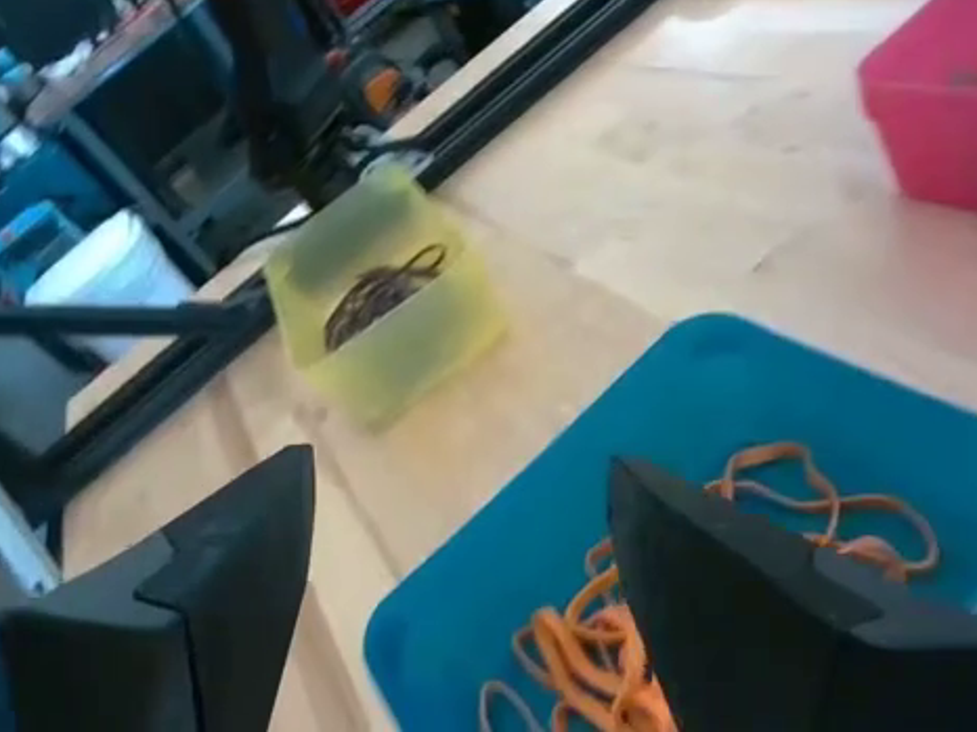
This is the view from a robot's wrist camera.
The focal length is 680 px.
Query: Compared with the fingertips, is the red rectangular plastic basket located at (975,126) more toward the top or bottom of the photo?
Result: top
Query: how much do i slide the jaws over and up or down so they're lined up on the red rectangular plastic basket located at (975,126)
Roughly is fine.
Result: 21 centimetres to the right / 5 centimetres up
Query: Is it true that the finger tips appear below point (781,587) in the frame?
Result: no
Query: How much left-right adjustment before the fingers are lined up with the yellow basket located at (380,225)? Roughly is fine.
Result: 3 centimetres to the left
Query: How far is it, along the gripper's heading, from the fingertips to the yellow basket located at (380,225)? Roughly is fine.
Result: approx. 44 centimetres
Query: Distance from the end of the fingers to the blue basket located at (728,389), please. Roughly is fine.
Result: approx. 19 centimetres
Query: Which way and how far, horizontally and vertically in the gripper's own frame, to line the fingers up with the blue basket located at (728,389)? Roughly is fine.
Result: 11 centimetres to the right / 5 centimetres down
